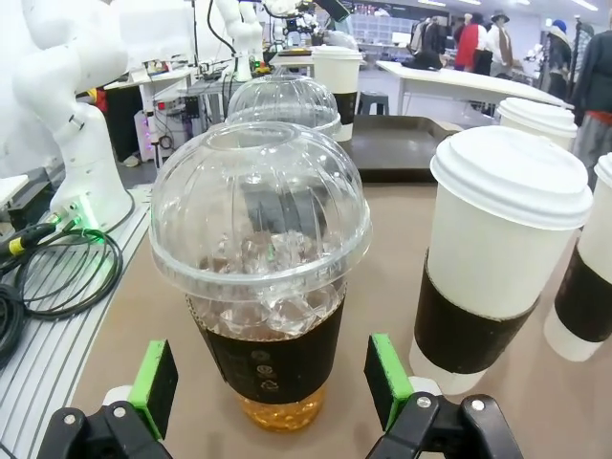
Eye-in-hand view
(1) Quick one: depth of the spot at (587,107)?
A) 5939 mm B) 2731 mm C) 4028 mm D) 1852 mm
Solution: D)
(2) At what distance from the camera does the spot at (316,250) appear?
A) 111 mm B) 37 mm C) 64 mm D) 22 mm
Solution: A)
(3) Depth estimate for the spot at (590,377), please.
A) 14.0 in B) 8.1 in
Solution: B)
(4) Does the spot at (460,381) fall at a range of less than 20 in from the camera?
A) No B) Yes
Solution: B)
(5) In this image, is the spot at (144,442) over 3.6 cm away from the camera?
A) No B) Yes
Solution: B)
